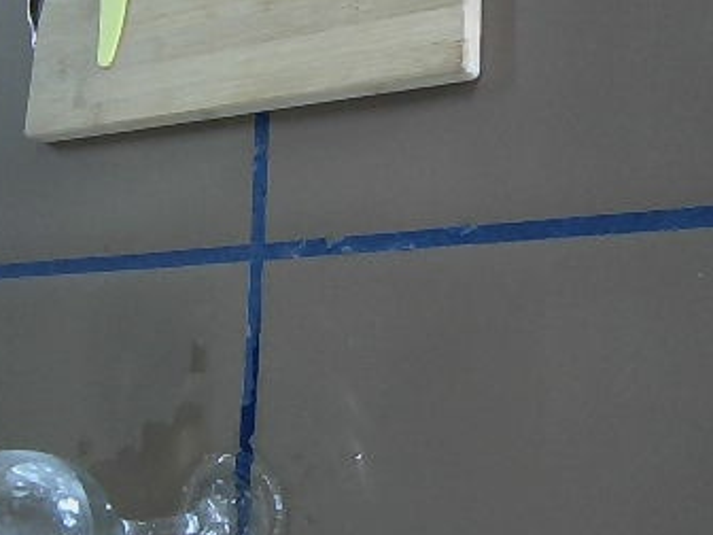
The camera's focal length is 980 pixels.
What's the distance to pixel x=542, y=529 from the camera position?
17.9 inches
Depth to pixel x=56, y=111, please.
25.6 inches
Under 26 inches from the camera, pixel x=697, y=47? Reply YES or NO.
YES
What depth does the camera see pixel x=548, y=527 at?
17.9 inches
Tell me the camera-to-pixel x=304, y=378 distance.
21.1 inches
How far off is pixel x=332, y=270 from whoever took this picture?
21.1 inches
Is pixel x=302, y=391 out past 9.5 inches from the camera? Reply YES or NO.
YES
